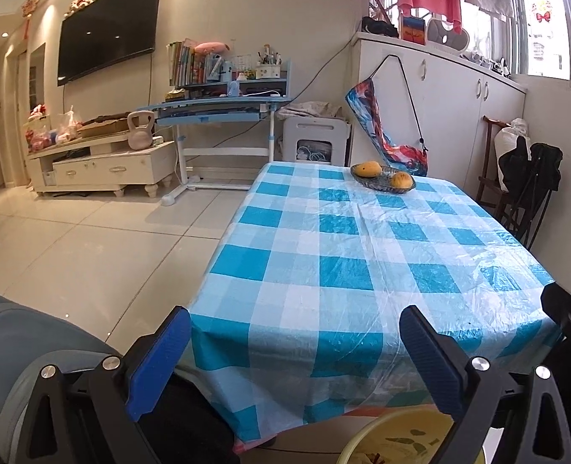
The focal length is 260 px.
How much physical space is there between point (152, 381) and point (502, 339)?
294mm

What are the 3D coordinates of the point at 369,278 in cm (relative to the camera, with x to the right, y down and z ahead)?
(8.7, 4.9, 25.9)

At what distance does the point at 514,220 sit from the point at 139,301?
1.91m

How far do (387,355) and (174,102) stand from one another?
1370 mm

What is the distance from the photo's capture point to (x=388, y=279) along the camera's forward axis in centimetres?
25.8

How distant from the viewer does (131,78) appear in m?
1.44

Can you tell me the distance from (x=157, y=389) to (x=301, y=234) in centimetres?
27.9

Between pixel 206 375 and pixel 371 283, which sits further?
pixel 371 283

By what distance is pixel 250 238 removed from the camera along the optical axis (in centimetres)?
31.9

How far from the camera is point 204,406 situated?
0.21 meters

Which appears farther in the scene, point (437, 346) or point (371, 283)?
point (371, 283)

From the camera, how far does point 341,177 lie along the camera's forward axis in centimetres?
55.0

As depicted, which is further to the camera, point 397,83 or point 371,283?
point 397,83

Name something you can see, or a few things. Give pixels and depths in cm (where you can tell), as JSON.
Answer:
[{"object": "blue desk", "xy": [220, 113], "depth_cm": 113.3}, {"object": "grey seat", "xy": [9, 367]}, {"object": "yellow bowl", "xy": [397, 459]}]

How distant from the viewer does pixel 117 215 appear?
51.17 inches

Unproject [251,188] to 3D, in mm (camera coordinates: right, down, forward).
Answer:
(-61, -77, 462)

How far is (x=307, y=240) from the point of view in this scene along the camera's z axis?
1.065ft

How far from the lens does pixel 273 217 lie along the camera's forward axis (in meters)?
0.37
